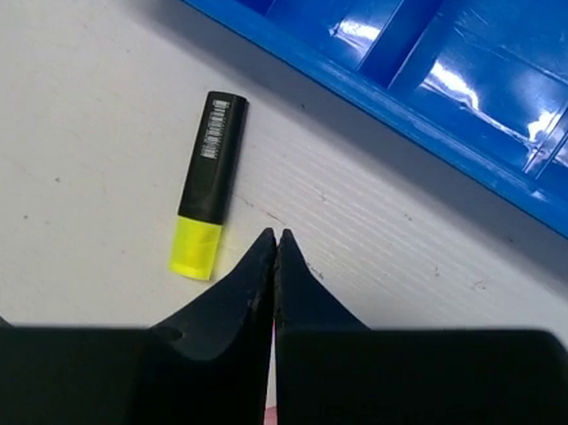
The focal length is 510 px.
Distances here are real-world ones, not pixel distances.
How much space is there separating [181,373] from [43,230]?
32.7cm

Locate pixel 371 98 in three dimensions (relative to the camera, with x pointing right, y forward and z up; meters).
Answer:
(0.032, 0.185, 0.042)

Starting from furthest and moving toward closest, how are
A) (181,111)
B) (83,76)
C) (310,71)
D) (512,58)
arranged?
(83,76) > (181,111) > (512,58) > (310,71)

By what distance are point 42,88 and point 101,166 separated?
0.071 m

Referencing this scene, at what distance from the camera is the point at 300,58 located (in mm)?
192

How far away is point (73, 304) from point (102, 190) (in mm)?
74

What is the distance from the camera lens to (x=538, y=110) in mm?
238

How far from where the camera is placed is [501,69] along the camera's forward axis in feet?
0.796

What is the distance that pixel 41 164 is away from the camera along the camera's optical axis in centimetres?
33.7

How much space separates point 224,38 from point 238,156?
0.228ft

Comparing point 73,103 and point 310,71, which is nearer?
point 310,71

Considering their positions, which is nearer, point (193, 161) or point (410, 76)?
point (410, 76)

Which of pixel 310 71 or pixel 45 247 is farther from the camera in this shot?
pixel 45 247

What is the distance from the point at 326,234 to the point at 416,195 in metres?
0.052

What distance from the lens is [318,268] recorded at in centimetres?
27.6

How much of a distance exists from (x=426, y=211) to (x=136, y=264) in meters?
0.173

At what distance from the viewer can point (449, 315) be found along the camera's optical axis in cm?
25.5

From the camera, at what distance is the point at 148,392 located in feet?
0.120

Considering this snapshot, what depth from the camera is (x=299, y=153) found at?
27.9cm

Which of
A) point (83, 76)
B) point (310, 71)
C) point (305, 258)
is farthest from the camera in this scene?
point (83, 76)

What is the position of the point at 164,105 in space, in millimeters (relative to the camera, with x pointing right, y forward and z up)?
(-72, 306, 64)

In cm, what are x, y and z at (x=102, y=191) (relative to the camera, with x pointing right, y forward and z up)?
(-11.2, 32.1, 1.3)

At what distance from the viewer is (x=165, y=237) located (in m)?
0.307
